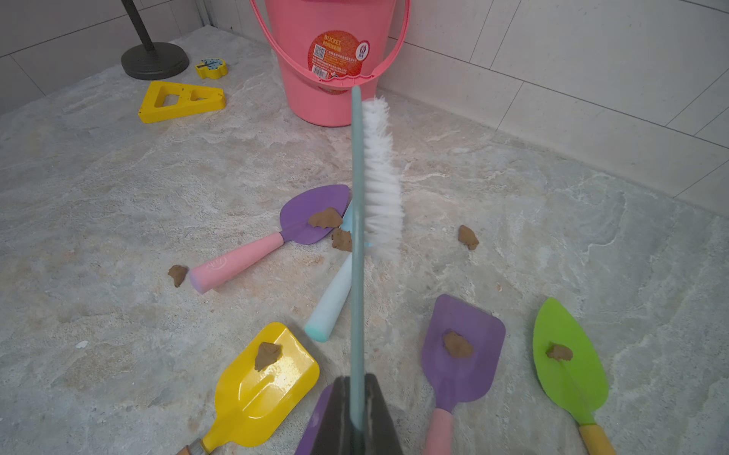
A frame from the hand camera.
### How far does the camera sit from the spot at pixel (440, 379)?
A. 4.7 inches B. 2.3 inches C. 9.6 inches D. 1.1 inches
C.

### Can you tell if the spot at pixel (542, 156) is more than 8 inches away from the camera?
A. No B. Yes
B.

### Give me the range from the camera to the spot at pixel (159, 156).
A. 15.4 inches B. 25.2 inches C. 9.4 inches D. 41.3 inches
A.

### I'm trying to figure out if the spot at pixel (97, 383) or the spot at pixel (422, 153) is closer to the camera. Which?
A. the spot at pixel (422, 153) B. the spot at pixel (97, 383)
B.

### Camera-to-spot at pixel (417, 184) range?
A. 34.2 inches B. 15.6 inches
B.

